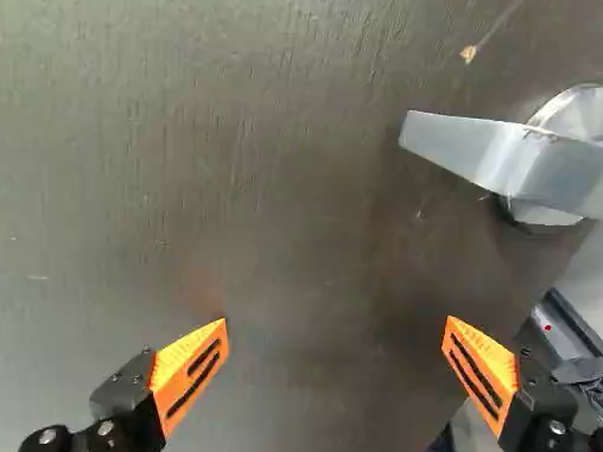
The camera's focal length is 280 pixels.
depth check: pixel column 62, row 272 vs the handle located at column 464, row 147, which is farther
A. the handle located at column 464, row 147
B. pixel column 62, row 272
Answer:
B.
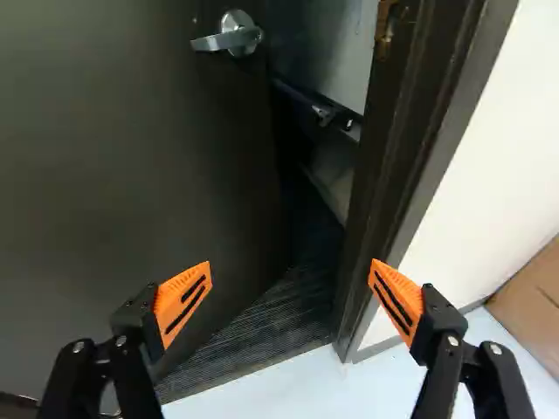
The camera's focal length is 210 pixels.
depth check: the doorway located at column 308, row 240 vs pixel column 141, row 15, which is farther
A. pixel column 141, row 15
B. the doorway located at column 308, row 240
Answer:
B.
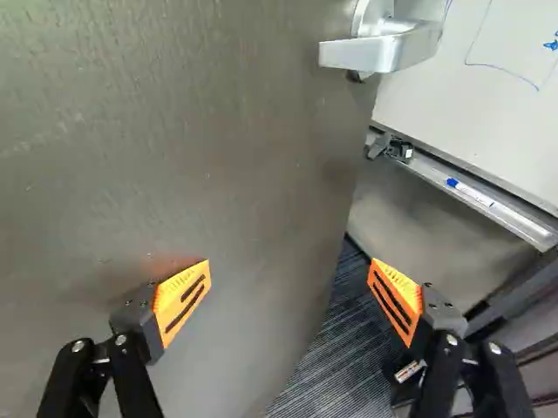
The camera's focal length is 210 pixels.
depth check: pixel column 158, row 232 vs the blue-capped white marker located at column 471, row 192, which is farther
A. pixel column 158, row 232
B. the blue-capped white marker located at column 471, row 192
Answer:
B.
